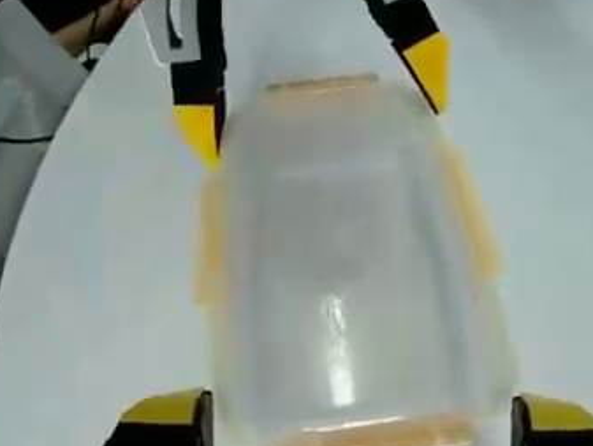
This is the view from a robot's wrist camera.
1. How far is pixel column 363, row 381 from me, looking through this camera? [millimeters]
~165 mm
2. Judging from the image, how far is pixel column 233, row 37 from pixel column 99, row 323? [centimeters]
~31.9 cm
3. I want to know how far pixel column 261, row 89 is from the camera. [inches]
~12.4 in
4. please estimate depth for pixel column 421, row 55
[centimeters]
~14.5 cm
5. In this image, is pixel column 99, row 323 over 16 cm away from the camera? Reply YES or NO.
YES
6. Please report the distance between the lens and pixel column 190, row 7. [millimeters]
~133 mm
